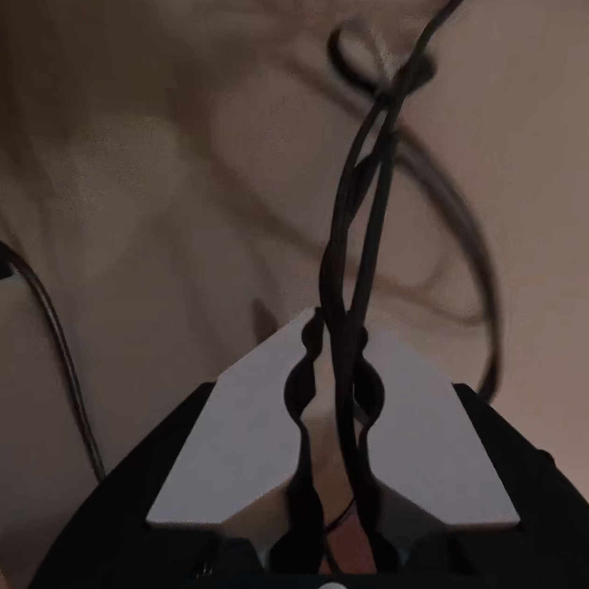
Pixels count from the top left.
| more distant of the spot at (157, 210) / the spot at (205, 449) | spot at (157, 210) |
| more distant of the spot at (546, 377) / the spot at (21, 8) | spot at (546, 377) |
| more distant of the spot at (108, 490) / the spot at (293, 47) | spot at (293, 47) |
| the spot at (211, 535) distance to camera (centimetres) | 6 |
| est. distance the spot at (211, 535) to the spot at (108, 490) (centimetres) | 2 |
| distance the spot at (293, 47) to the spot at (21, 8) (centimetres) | 11 |
